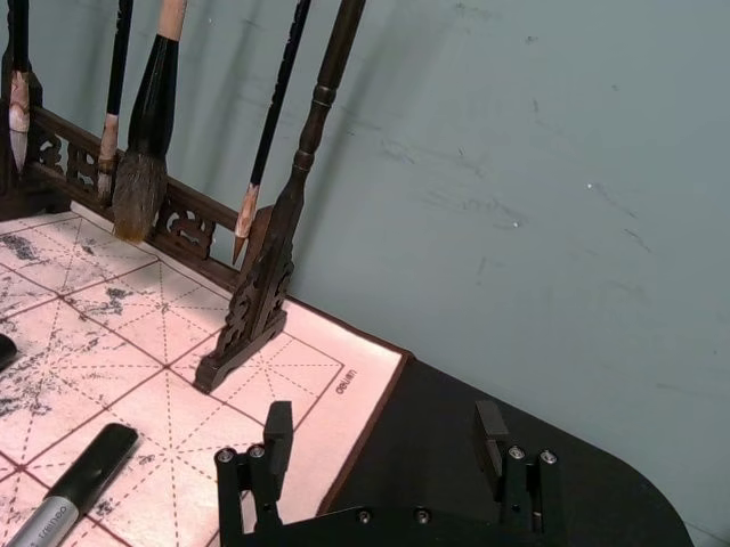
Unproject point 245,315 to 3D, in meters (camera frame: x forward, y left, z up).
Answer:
(0.310, 0.080, -0.029)

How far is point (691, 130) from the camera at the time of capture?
1.081 ft

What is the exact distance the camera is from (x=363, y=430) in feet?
1.05

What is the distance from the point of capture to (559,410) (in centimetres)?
42.7

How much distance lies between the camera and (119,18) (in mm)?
277

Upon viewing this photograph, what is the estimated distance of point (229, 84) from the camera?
0.41 m

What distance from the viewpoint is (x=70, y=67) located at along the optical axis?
43.9 centimetres

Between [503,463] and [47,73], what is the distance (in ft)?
1.78

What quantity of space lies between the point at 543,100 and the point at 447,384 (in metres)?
0.25

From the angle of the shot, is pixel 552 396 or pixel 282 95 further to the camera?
pixel 552 396

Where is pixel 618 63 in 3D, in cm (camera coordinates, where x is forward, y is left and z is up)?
(32.7, -18.9, 15.5)

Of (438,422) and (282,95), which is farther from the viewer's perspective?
(438,422)

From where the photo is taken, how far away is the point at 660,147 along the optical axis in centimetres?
33.8

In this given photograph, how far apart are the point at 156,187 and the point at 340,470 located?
0.733 feet

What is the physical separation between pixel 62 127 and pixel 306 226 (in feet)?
0.68

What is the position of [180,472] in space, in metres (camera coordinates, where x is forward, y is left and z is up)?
(0.249, 0.101, -0.111)

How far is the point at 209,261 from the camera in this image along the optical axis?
335 millimetres

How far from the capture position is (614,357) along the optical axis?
0.40 meters

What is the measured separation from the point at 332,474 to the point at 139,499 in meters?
0.11

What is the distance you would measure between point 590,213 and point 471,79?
14.5 centimetres

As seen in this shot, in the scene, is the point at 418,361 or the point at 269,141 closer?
the point at 269,141
